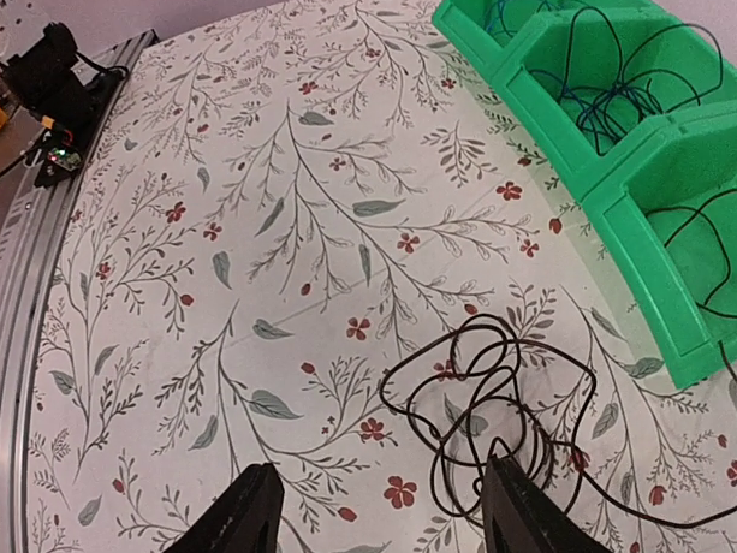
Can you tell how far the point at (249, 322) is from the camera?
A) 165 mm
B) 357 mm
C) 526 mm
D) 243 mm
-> D
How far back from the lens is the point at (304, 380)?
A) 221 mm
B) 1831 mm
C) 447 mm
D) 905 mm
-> A
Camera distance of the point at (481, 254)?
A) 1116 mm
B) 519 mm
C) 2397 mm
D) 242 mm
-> D
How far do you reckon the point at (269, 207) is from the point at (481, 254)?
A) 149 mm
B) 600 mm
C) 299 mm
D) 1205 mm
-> A
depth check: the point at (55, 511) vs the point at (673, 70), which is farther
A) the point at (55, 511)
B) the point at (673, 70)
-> B
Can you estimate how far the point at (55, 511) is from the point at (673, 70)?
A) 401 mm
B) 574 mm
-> B
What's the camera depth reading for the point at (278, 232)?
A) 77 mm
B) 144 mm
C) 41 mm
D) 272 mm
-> D
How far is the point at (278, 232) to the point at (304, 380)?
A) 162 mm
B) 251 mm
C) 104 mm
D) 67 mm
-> C
